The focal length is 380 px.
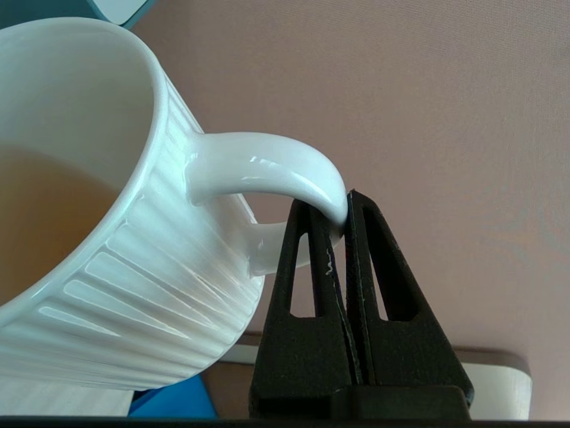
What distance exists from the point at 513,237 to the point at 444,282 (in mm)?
93

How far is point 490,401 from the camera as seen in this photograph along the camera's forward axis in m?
0.504

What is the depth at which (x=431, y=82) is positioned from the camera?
0.996 ft

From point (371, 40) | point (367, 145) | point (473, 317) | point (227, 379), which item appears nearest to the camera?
point (371, 40)

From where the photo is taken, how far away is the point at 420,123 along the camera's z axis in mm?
331

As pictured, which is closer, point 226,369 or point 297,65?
point 297,65

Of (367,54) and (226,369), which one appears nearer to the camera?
(367,54)

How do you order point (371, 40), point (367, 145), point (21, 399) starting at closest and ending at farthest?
point (21, 399) → point (371, 40) → point (367, 145)

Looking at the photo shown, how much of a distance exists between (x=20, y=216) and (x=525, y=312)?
47.4cm

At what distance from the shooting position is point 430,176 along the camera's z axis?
1.170 ft

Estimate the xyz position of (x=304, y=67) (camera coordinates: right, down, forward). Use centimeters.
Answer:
(1.7, -12.7, 33.2)

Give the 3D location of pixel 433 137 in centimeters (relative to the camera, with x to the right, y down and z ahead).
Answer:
(13.2, -6.8, 33.4)

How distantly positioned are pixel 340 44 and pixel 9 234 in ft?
0.862

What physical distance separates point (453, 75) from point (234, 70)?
0.187m

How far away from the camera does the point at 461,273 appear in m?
0.412

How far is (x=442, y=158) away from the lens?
342mm

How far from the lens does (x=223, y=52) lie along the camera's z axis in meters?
0.341

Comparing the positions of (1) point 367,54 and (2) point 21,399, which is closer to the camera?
(2) point 21,399

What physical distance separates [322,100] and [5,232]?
0.269m

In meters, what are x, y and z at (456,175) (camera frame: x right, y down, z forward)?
(0.158, -0.035, 0.346)

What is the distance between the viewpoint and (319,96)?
0.346m

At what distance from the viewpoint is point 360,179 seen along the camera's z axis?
0.384 metres

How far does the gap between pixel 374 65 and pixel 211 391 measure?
0.560 meters
